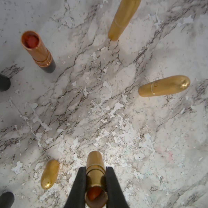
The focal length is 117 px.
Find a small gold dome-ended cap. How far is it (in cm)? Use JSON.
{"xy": [50, 174], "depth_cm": 13.7}
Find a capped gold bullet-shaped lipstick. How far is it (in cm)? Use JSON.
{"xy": [164, 86], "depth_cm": 13.3}
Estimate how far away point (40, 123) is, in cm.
16.1
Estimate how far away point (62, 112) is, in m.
0.165
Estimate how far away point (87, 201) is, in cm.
7.6
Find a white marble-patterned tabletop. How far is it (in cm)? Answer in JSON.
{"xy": [159, 144], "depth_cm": 18.9}
